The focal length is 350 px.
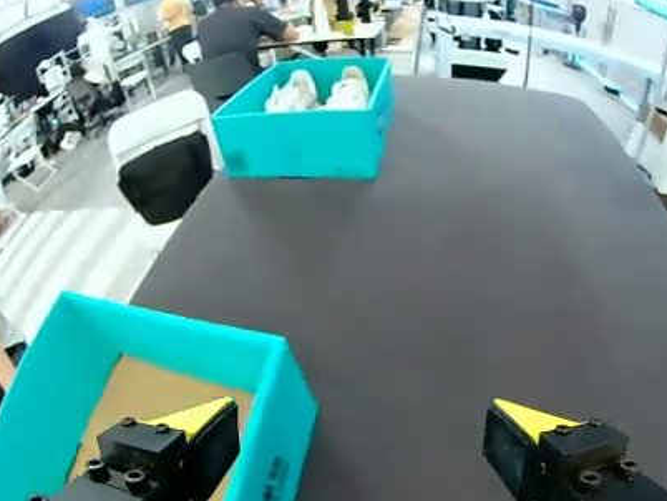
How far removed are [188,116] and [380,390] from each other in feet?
4.333

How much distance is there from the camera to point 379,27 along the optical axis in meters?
2.021

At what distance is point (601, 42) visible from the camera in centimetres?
319.0

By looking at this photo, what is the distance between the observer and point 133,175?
1.131 meters

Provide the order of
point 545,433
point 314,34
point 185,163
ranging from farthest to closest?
point 314,34 > point 185,163 > point 545,433

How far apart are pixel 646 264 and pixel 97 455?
85.4cm

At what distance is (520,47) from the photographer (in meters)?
3.621

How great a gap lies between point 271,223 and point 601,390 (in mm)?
539

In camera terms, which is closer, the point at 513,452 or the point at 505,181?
the point at 513,452

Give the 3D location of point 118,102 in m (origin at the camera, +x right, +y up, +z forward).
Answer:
(-3.113, 2.154, 4.030)

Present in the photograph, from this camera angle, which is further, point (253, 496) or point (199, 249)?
point (199, 249)

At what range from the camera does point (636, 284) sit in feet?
1.277

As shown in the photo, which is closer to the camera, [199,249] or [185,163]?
[199,249]

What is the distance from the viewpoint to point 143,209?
120.0 centimetres

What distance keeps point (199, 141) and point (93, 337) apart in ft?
3.369

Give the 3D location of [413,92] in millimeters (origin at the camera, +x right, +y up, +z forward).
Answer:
(226, 468, 937)

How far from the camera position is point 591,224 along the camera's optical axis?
19.20 inches

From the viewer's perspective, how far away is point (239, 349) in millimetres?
275

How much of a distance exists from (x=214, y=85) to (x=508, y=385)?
197.5 centimetres

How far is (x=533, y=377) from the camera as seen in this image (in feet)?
1.088

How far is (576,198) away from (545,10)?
5634 millimetres

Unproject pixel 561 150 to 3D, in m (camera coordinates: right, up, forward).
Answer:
(0.520, 0.244, 0.666)

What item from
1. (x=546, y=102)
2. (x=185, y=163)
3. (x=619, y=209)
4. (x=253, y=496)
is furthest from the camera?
(x=185, y=163)
